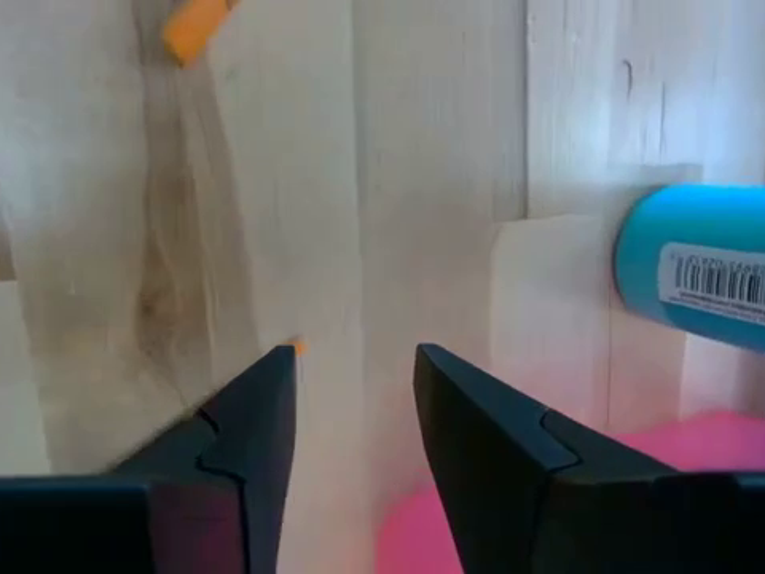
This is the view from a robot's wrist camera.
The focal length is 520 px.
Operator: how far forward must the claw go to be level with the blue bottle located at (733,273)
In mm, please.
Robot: 35 mm
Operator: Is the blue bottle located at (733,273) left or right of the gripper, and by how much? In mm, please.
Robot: right 102 mm
